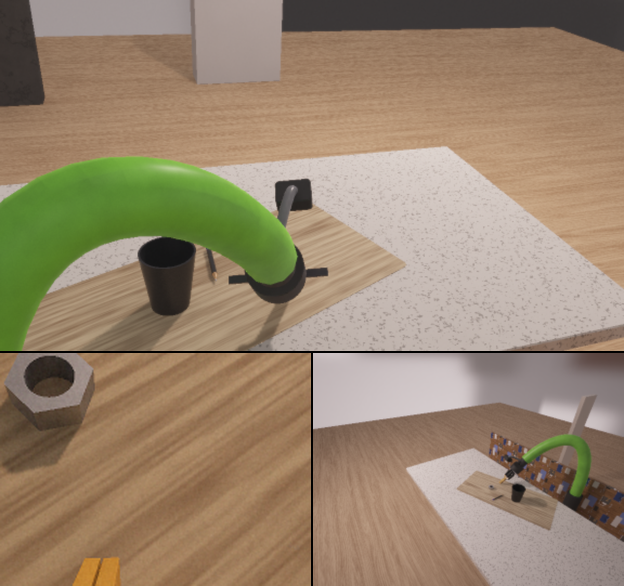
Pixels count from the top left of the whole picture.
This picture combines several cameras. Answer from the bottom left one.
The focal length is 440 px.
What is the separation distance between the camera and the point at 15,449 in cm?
19.4

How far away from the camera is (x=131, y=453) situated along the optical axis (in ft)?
0.650

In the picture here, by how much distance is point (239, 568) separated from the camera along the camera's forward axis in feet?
0.602

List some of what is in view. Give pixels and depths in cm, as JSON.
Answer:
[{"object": "nut", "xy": [43, 368], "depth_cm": 20.1}]

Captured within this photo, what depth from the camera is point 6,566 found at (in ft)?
0.580

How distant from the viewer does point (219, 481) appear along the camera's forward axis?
197 mm

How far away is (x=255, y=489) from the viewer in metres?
0.197
